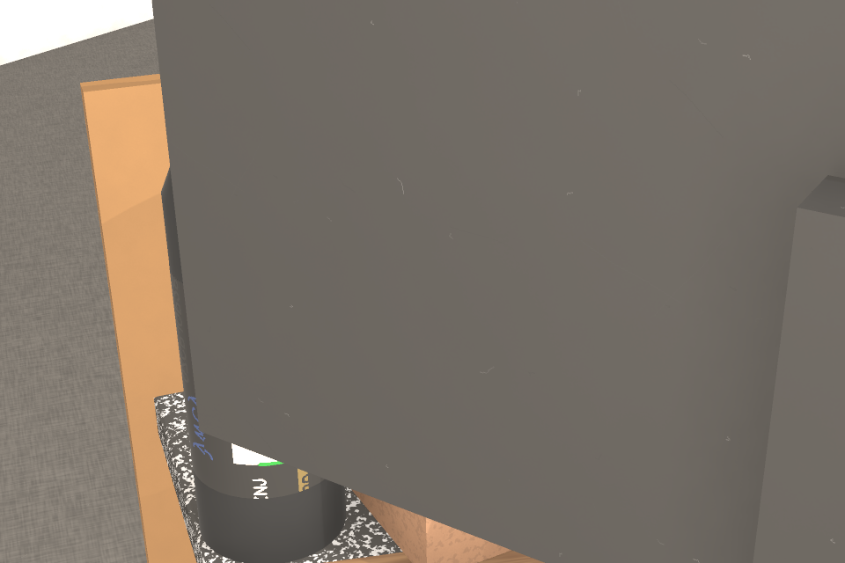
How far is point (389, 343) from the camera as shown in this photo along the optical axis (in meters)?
0.45

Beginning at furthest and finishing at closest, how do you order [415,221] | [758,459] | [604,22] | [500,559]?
[500,559]
[415,221]
[758,459]
[604,22]

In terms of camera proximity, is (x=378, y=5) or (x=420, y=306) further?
(x=420, y=306)

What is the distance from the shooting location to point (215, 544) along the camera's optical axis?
64.5 cm

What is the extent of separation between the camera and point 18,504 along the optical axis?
1.93 metres

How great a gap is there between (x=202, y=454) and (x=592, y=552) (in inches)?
9.66

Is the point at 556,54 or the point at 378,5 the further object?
the point at 378,5

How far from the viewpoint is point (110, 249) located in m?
0.84

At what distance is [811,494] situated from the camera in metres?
0.35

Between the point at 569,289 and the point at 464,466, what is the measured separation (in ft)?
0.29

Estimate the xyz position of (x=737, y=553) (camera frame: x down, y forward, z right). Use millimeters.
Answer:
(86, 407, 99)

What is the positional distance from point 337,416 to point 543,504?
87mm

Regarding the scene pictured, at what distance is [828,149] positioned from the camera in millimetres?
340

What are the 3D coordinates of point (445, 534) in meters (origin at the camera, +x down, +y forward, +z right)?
(0.121, 0.617, 0.011)

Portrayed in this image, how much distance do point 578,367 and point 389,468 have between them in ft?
0.33

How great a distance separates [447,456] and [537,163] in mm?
123

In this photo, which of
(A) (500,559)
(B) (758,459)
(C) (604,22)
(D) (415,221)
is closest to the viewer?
(C) (604,22)

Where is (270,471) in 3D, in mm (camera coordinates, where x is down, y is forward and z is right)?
(91, 614, -72)

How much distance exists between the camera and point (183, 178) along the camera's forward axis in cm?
47.9

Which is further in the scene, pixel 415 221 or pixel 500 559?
pixel 500 559

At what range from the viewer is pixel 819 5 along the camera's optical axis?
326 millimetres

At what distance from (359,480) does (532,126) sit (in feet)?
0.56

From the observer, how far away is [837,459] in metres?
0.34
